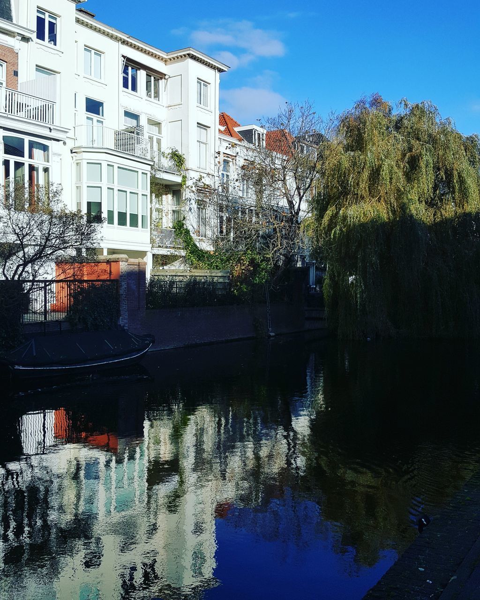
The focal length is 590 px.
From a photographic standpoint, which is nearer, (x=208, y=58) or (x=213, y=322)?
(x=213, y=322)

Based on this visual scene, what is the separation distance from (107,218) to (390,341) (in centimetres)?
1348

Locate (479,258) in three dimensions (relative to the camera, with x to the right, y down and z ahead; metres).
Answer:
(10.27, -1.78, 25.48)

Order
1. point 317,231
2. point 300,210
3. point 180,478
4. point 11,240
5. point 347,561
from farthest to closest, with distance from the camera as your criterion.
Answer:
point 300,210
point 317,231
point 11,240
point 180,478
point 347,561

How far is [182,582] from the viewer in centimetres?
459

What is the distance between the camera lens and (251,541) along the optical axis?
5340 millimetres

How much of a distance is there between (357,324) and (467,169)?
26.0 ft

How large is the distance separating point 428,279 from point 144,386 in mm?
14766

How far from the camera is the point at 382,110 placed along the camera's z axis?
26359 millimetres

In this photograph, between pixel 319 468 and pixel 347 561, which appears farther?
pixel 319 468

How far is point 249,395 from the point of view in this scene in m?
13.2

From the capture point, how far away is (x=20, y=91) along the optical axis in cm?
2344

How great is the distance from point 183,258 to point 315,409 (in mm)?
20834

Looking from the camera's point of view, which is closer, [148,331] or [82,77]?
[148,331]

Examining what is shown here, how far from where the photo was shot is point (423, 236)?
945 inches

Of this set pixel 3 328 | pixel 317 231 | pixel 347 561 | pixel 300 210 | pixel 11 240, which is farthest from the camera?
pixel 300 210

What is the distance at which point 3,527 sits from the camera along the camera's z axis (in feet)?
18.7

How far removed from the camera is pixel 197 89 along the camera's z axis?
113ft

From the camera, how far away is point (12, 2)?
24156 mm

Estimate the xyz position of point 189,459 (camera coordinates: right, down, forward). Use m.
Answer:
(-0.68, 2.16, 8.09)

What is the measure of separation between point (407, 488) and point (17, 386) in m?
10.4

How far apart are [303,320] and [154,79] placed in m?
16.3

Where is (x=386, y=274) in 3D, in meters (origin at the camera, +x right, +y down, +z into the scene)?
(6.12, -1.05, 24.95)
